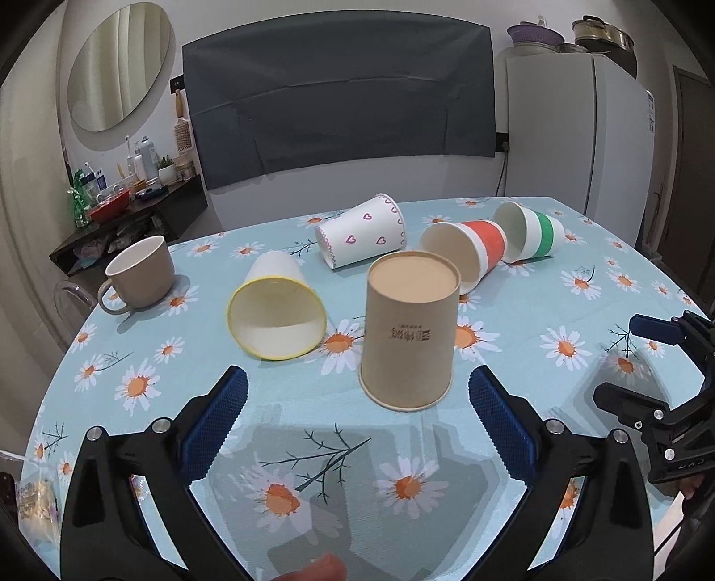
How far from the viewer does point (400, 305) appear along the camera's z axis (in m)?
0.132

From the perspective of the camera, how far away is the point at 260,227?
1.514ft

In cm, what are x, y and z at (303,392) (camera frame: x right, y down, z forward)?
(-3.9, 7.3, 19.0)

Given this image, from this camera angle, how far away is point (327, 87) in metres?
0.735

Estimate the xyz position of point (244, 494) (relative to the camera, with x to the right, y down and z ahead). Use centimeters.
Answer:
(-6.9, 12.4, 12.5)

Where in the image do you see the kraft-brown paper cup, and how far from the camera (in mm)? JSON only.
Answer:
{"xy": [410, 331], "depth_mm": 136}

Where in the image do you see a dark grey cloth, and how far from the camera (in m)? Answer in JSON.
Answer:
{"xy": [340, 98], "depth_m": 0.765}

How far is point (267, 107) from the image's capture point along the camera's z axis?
74.4 centimetres

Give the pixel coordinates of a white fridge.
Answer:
[577, 130]

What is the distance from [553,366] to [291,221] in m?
0.440

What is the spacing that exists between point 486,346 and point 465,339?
0.062 feet

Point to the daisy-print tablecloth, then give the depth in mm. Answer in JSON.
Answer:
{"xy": [277, 416], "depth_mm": 173}

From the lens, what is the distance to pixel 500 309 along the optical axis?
0.241 m

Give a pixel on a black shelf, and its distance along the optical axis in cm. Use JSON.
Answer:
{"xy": [148, 212], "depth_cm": 59.2}

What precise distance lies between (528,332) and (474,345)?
0.060m

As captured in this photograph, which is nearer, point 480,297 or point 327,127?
point 480,297

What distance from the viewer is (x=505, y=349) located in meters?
0.203

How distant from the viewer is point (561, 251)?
32.6 cm

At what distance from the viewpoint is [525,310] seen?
0.237 m

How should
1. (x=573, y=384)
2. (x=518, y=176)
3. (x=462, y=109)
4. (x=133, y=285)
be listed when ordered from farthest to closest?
(x=518, y=176), (x=462, y=109), (x=133, y=285), (x=573, y=384)

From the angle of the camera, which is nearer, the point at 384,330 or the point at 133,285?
the point at 384,330

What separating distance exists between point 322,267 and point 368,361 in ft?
0.590
